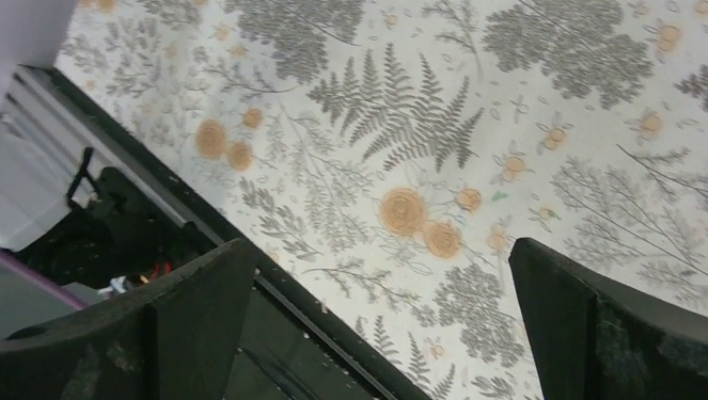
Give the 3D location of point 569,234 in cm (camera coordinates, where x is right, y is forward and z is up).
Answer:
(15.7, 32.6, -2.5)

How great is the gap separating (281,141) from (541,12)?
0.807 feet

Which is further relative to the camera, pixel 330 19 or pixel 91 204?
pixel 91 204

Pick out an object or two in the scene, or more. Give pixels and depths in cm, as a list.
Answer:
- floral cloth [409,123]: 37.7 cm

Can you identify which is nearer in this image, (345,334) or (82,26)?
(345,334)

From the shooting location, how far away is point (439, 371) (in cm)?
37.7

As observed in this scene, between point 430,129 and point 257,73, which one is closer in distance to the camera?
point 430,129

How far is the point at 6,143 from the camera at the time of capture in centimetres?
33.8

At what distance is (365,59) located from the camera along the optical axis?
15.42 inches

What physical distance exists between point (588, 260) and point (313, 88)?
0.268 m

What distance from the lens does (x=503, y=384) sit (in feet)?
1.160

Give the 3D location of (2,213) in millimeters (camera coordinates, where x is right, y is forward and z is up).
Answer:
(-252, 347, -10)

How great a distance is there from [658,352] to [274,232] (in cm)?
39.4

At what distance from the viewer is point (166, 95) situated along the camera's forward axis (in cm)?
49.8

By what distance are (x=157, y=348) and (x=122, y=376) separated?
0.011 m

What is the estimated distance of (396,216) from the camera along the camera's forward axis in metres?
0.386

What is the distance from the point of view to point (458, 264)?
0.365 m

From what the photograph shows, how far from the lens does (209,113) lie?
472mm
